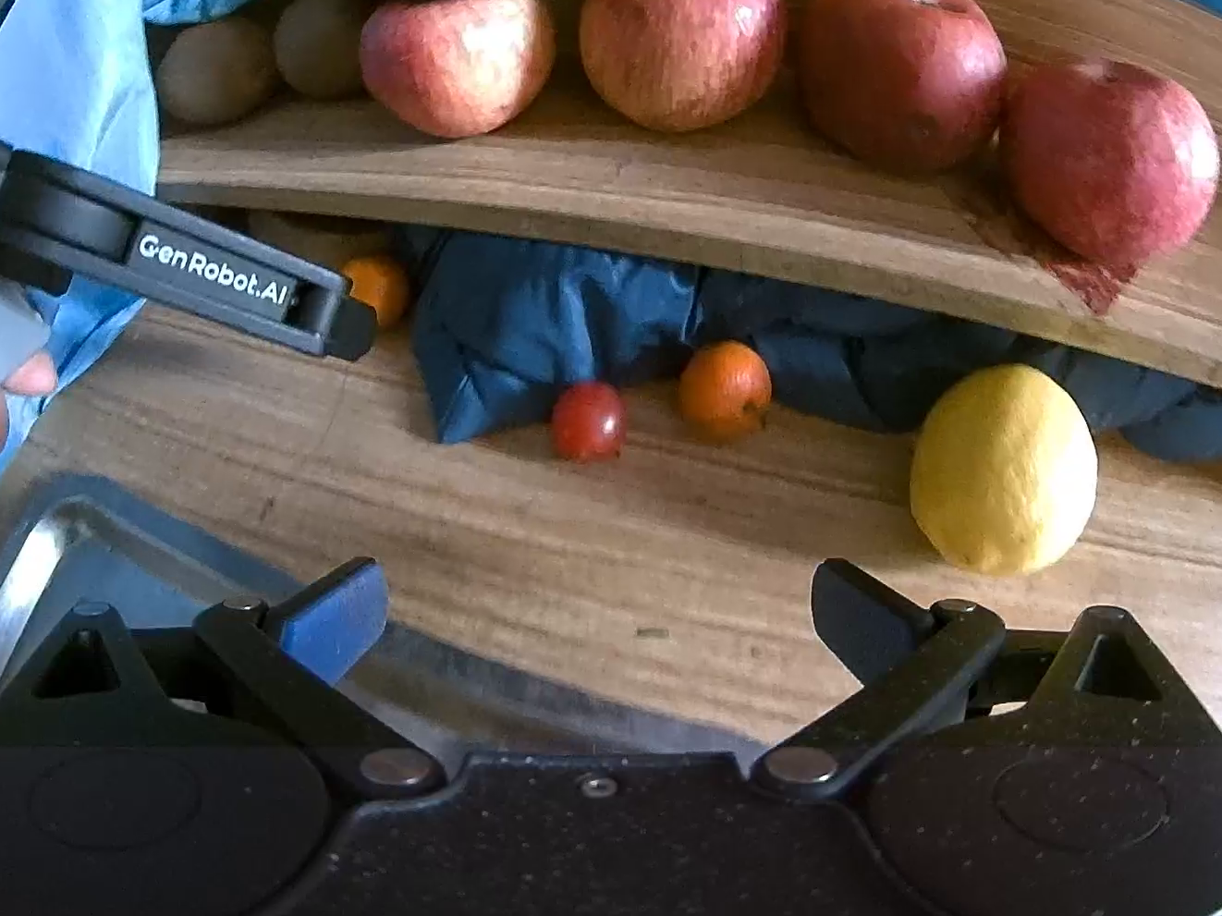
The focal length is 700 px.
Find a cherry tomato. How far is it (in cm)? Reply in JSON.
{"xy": [589, 420], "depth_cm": 21.1}
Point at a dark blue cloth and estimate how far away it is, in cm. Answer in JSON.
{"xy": [517, 320], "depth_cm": 21.8}
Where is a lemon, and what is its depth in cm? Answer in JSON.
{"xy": [1005, 466], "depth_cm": 15.4}
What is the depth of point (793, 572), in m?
0.192
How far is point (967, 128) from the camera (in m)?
0.166
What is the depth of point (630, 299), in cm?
20.8
